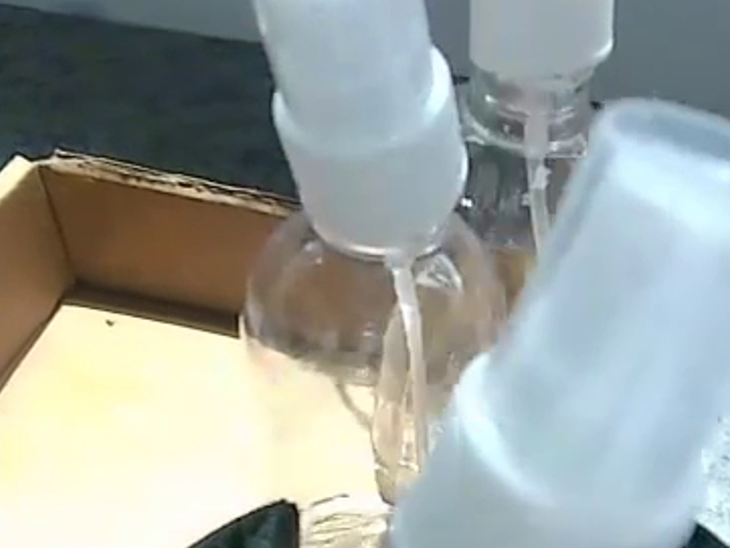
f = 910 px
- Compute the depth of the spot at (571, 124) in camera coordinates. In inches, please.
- 6.0 in
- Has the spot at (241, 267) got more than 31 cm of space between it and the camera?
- Nope
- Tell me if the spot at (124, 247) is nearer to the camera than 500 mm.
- Yep
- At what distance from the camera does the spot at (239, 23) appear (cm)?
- 35.3 cm
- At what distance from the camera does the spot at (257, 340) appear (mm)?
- 141 mm
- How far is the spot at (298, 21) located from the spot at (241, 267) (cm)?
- 14.8 cm
